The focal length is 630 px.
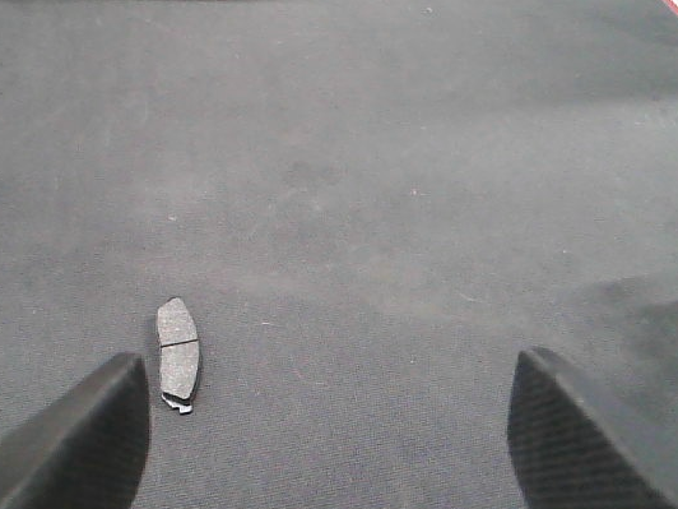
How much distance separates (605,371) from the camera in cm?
60.5

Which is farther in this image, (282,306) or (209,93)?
(209,93)

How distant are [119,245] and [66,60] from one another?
0.32 metres

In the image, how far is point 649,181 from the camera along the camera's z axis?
79.0 cm

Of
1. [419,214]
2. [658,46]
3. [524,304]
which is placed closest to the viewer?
[524,304]

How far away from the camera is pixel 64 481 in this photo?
76 millimetres

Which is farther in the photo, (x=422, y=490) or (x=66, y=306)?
(x=66, y=306)

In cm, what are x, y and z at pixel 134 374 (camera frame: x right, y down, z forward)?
(-3.5, 2.1, 10.9)

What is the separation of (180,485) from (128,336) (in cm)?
14.3

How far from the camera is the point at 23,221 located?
62.6 cm

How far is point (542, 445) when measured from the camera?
3.98 inches

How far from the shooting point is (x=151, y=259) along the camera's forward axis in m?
0.62

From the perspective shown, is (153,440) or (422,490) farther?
(422,490)

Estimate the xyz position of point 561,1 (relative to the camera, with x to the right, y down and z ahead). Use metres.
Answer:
(0.376, -0.427, 1.060)

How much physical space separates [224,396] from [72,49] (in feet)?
1.76

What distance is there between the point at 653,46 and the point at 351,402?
0.81 metres

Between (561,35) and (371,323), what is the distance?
25.54 inches

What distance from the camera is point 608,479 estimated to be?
81 millimetres

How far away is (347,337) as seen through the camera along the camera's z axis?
1.946ft

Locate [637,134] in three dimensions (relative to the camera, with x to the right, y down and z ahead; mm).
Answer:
(401, -161, 849)

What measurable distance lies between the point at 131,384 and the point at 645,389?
599mm

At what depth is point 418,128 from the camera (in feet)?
2.63

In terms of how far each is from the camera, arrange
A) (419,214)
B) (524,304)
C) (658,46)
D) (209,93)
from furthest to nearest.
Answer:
(658,46) → (209,93) → (419,214) → (524,304)
